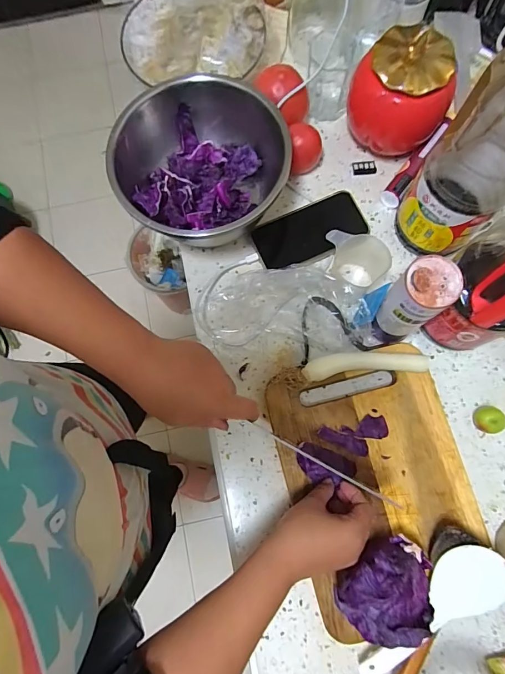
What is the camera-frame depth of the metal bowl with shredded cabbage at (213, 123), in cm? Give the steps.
Edge pixels: (105, 161), (292, 161)
Real span across the line of sight ≈ 23.9 cm
Span in pixels = 292 − 105 = 187 px
Focal length ≈ 370 px
Depth = focal length × real span / span in pixels = 370 × 23.9 / 187 = 47.3 cm
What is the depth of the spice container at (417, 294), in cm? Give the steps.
Edge pixels: (372, 328), (456, 265)
Real span across the line of sight ≈ 11.9 cm
Span in pixels = √((456 − 372)² + (328 − 265)²) = 105 px
Depth = focal length × real span / span in pixels = 370 × 11.9 / 105 = 41.9 cm
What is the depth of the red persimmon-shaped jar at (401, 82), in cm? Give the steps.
Edge pixels: (399, 25), (399, 158)
Real span across the line of sight ≈ 17.0 cm
Span in pixels = 158 − 25 = 133 px
Depth = focal length × real span / span in pixels = 370 × 17.0 / 133 = 47.3 cm
